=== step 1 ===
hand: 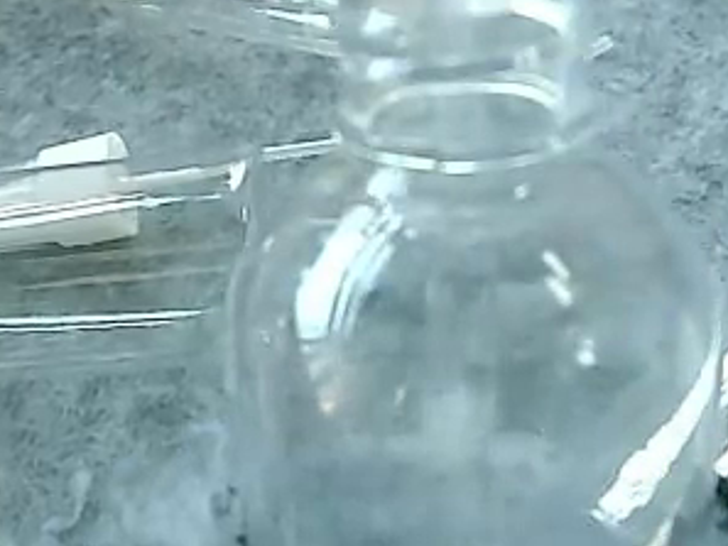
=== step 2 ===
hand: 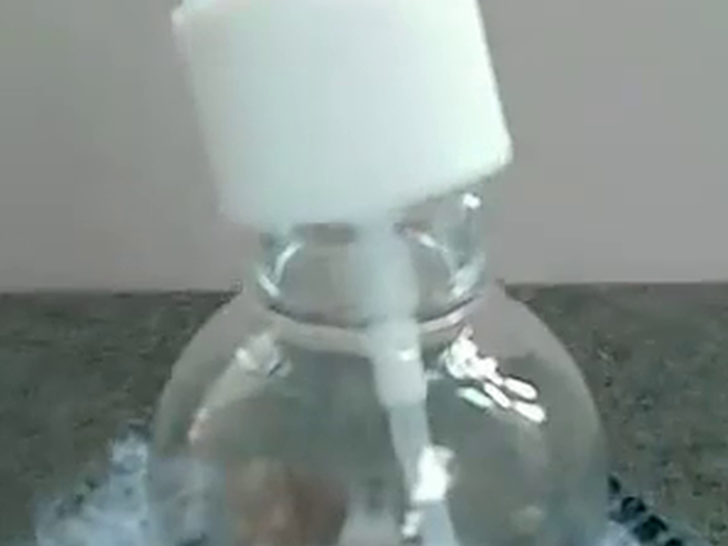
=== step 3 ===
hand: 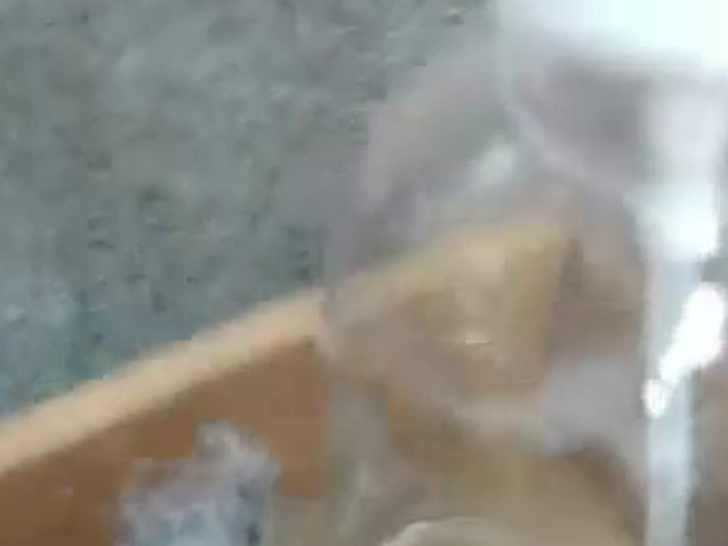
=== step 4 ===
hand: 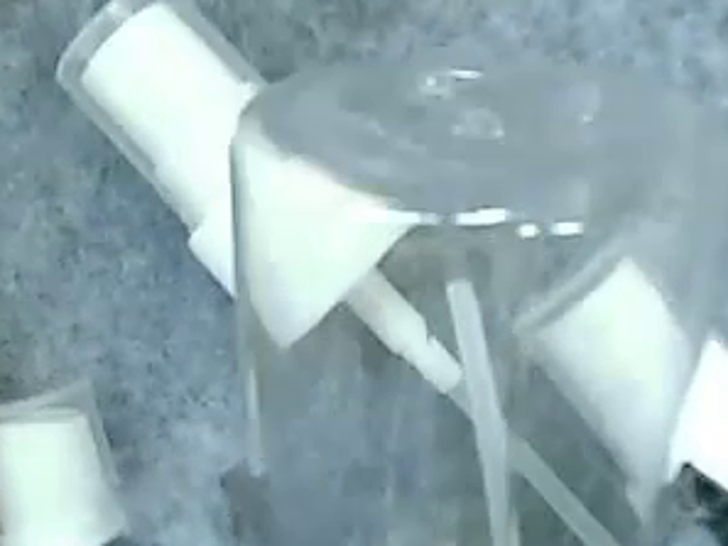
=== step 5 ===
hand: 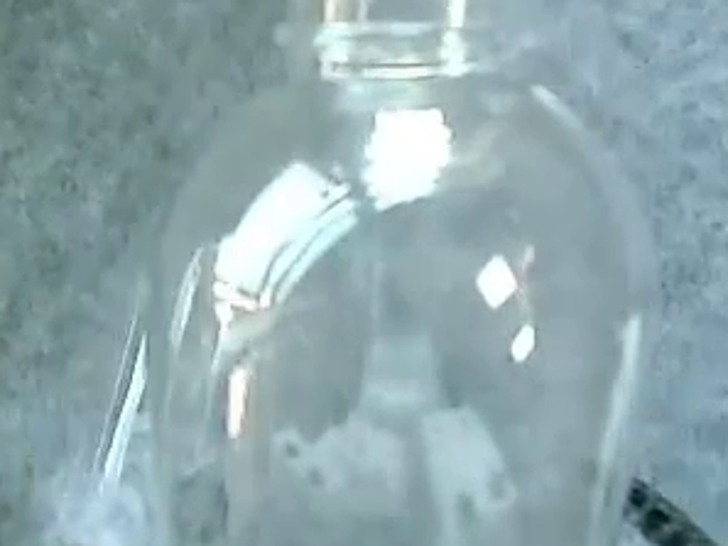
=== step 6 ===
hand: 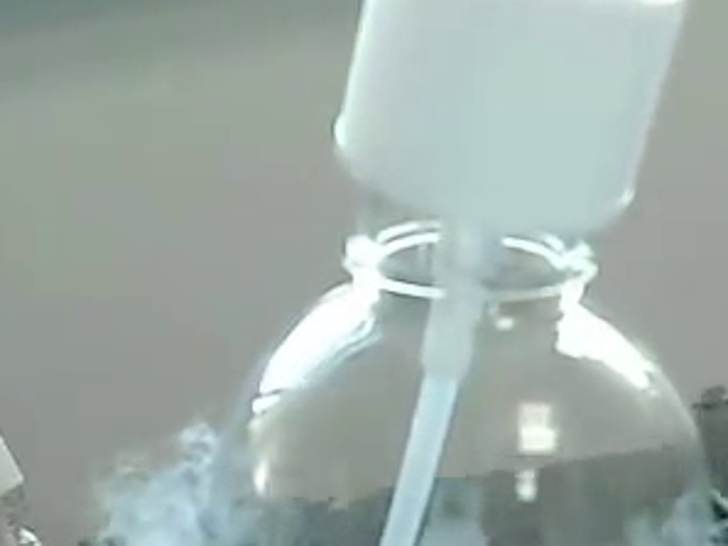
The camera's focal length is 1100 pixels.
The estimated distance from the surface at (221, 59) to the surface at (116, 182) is 2.6 inches.
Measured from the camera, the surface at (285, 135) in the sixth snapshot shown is 17.7 inches away.
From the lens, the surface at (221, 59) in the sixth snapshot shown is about 17.2 inches away.
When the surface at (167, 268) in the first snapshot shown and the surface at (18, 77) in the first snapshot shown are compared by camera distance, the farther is the surface at (18, 77) in the first snapshot shown.
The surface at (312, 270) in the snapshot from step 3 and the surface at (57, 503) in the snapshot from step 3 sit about 2.8 inches from each other.
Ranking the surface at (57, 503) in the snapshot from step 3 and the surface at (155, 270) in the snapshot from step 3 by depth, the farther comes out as the surface at (155, 270) in the snapshot from step 3.
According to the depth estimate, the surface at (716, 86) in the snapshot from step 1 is 9.8 inches from the camera.
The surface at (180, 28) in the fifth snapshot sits 13.2 inches from the camera.
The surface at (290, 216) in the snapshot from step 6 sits 18.1 inches from the camera.
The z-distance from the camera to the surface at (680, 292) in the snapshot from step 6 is 19.6 inches.
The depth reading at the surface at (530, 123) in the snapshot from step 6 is 3.1 inches.
